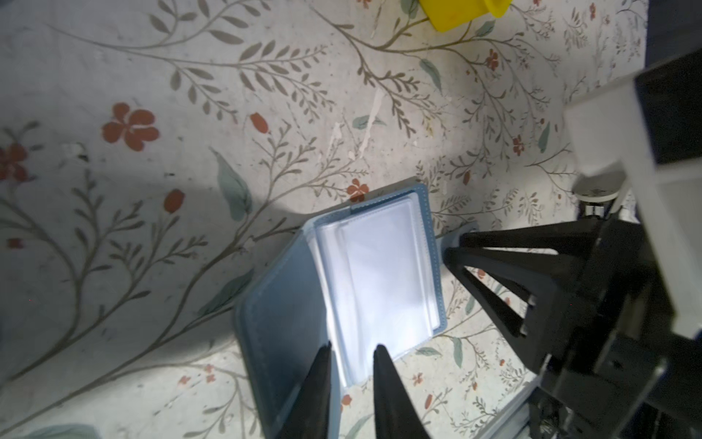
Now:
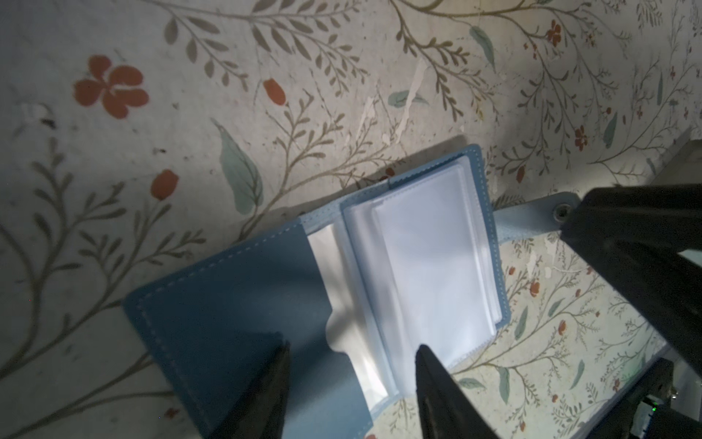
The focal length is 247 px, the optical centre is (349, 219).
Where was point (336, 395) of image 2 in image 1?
hidden
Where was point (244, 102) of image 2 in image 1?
[234, 132]
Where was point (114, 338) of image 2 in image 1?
[138, 322]
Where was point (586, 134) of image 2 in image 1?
[523, 141]
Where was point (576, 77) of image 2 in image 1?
[513, 95]
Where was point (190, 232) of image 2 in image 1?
[195, 237]
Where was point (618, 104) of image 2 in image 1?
[550, 115]
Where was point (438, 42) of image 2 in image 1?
[392, 74]
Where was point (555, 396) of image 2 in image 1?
[502, 361]
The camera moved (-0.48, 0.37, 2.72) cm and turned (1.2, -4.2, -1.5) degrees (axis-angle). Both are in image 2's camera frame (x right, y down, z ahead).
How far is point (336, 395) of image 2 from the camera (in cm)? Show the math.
Match in image 1: hidden, so can't triangulate
Depth ≈ 11.1 cm
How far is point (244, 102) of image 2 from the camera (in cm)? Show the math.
Match in image 1: (234, 132)
Lens distortion: small, but non-square pixels can throw off triangulation
Depth ≈ 8.9 cm
